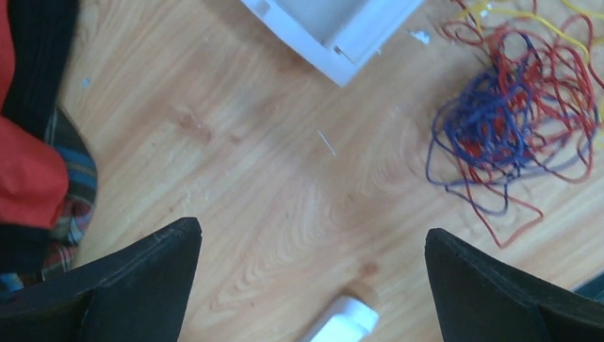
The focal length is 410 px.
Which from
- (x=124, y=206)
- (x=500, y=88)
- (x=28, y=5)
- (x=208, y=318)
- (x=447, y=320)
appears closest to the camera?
(x=447, y=320)

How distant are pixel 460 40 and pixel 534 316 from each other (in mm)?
222

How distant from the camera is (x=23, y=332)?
60mm

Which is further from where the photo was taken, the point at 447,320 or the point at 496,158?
the point at 496,158

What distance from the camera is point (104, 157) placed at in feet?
1.00

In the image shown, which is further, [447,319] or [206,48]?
[206,48]

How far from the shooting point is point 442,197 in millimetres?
292

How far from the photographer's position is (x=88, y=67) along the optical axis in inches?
11.33

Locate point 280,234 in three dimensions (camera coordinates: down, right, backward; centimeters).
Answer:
(4.8, -1.6, -31.2)

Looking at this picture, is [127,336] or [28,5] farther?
[28,5]

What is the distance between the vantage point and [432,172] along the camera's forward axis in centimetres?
28.8

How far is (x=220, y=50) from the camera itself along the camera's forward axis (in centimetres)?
27.7

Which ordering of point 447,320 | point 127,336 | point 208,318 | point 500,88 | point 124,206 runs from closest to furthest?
point 127,336, point 447,320, point 500,88, point 124,206, point 208,318

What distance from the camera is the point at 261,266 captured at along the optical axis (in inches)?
12.65

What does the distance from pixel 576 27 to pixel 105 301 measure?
0.978 feet

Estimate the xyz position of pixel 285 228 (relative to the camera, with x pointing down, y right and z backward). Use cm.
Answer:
(4.4, -1.3, -31.1)

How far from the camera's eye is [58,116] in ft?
0.95

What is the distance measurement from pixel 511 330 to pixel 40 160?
0.28 metres

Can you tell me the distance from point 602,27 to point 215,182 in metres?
0.28

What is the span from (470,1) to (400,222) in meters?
0.16

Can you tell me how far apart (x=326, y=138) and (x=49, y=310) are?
0.764 feet

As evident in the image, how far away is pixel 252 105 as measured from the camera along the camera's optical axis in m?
0.29

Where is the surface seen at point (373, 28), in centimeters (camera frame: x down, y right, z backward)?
(-8.0, 4.0, -22.9)
